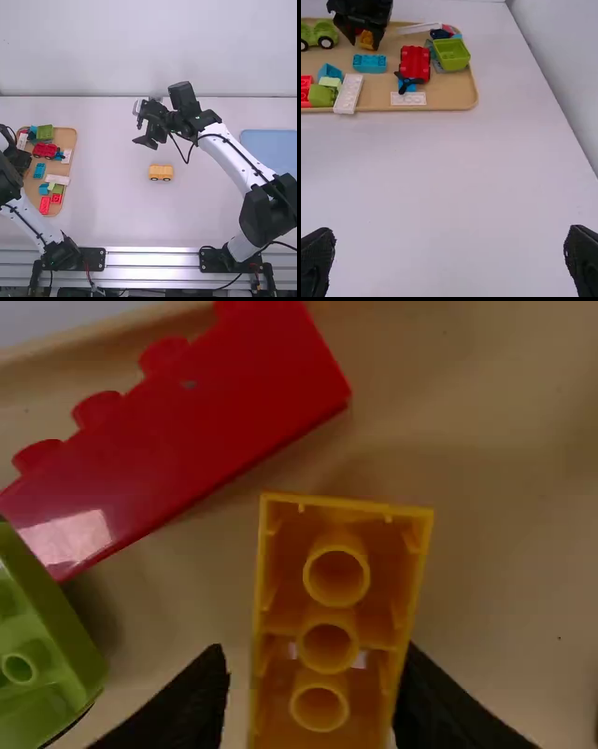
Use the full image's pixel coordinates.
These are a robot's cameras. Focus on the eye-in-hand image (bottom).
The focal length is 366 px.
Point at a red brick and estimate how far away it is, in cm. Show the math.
Pixel: (215, 413)
Opposite edges: (136, 385), (206, 495)
Apparent size = √((206 − 136)² + (495 − 385)²) = 130 px
True size ≈ 2.2 cm
Depth = focal length × true size ÷ apparent size = 366 × 2.2 ÷ 130 = 6.2 cm
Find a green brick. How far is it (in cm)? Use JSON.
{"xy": [47, 646], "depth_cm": 8.8}
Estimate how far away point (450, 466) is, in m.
0.09
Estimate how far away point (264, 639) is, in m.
0.09
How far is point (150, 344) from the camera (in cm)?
8.6
